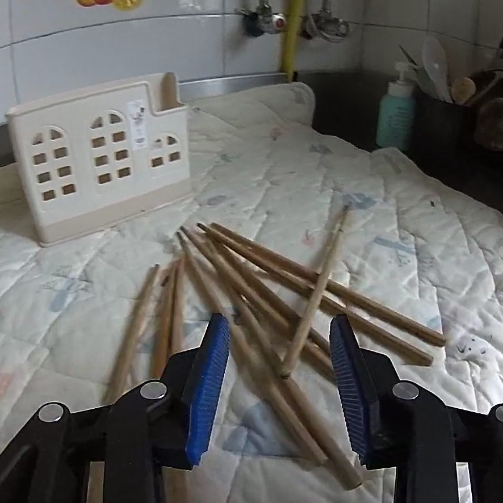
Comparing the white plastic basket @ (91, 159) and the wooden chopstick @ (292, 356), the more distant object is the white plastic basket.
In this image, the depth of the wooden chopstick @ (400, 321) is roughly twenty-four centimetres.
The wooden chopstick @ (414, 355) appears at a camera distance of twenty-one centimetres.
